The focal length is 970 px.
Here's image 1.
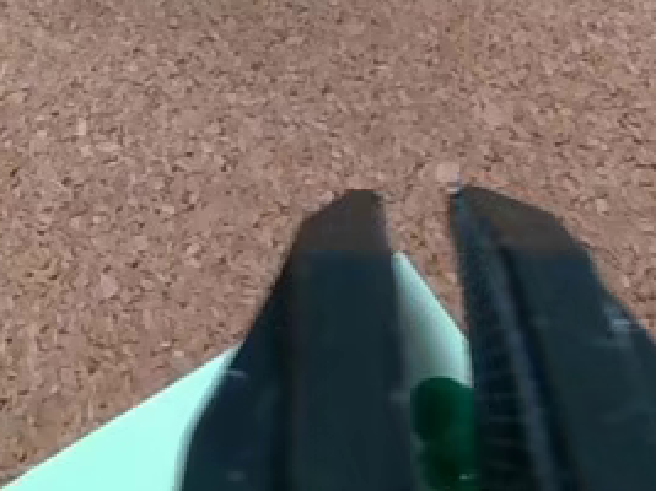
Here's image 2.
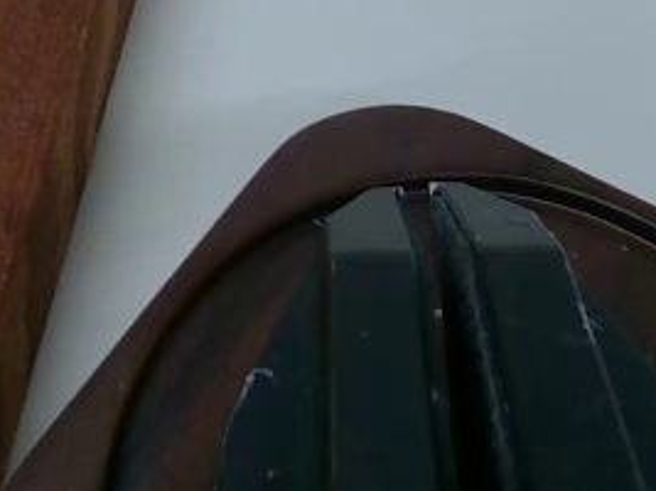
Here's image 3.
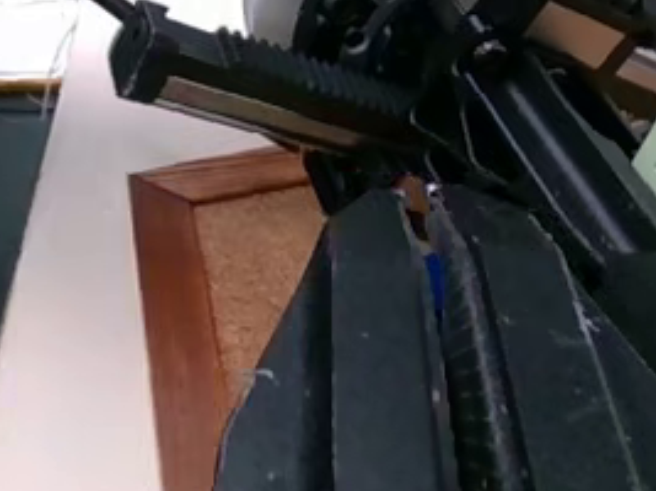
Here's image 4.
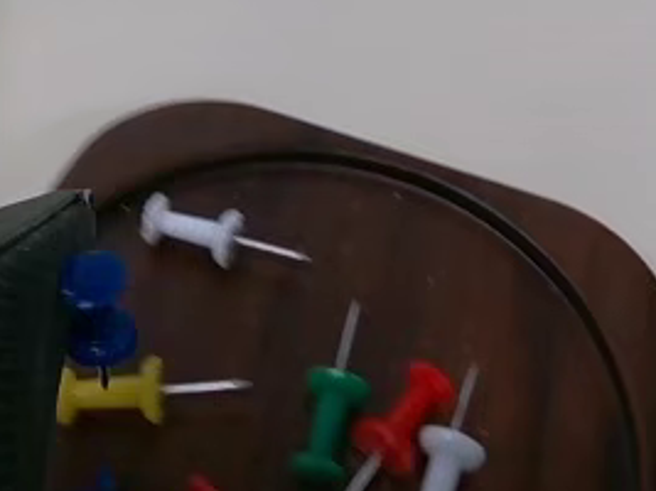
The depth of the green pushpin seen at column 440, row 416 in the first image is 10 cm.
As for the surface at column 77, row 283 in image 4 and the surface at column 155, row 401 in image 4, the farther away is the surface at column 155, row 401 in image 4.
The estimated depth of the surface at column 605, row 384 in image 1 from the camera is 7 cm.
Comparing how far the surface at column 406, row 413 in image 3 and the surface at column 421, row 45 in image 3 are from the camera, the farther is the surface at column 421, row 45 in image 3.
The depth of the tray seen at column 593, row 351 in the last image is 15 cm.
